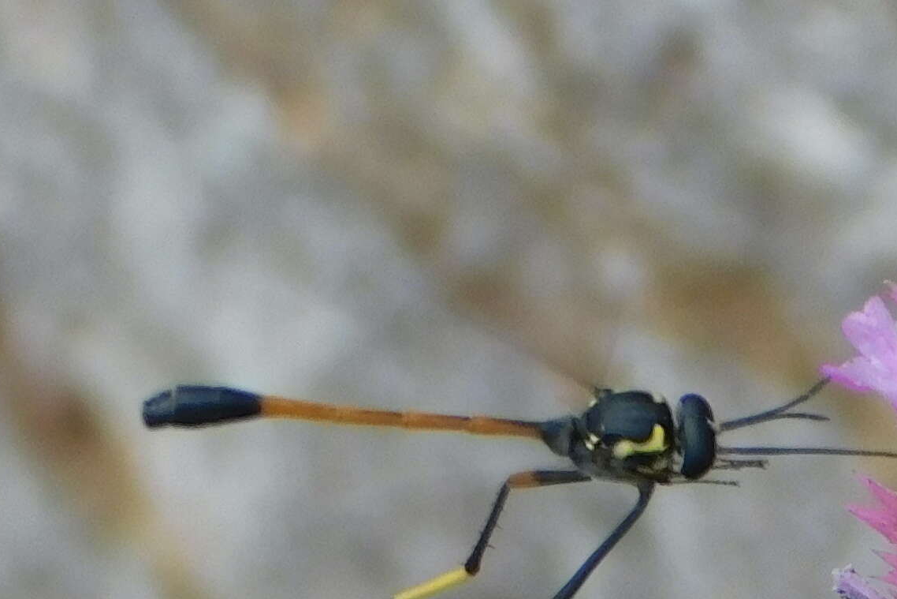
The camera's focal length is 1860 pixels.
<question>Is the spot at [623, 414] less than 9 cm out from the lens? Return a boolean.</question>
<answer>True</answer>
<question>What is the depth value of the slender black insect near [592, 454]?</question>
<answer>6.5 cm.</answer>
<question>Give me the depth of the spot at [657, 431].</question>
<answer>6.4 cm.</answer>
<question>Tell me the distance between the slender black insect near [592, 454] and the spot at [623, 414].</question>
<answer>0.2 cm.</answer>
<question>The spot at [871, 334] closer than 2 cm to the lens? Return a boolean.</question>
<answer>False</answer>
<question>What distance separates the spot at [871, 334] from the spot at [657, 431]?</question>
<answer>1.5 cm.</answer>
